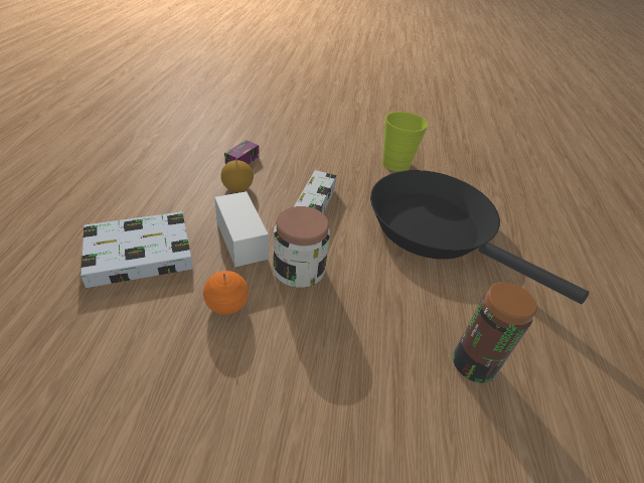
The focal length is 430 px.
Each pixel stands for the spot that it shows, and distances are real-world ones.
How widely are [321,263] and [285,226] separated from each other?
3.23 inches

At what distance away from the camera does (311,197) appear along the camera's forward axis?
0.788 meters

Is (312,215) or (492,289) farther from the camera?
(312,215)

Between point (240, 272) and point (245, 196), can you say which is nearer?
point (240, 272)

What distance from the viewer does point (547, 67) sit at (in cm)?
159.3

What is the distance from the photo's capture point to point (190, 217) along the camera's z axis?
772 millimetres

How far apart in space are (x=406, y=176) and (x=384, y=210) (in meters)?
0.097

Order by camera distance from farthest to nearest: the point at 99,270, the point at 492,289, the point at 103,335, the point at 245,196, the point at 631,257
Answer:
the point at 631,257 > the point at 245,196 > the point at 99,270 > the point at 103,335 > the point at 492,289

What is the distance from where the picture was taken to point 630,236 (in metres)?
0.852

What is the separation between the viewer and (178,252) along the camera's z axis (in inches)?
26.19

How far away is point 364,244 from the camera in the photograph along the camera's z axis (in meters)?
0.763

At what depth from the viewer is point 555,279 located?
64.3 cm

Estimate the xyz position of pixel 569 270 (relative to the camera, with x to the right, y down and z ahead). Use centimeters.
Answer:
(44.0, 5.1, 76.1)

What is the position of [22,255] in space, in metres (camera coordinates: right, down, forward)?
(-0.469, 0.021, 0.669)

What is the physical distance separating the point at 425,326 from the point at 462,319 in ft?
0.209

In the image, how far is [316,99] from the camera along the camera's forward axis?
1.199 m

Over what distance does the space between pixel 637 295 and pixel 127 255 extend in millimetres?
842
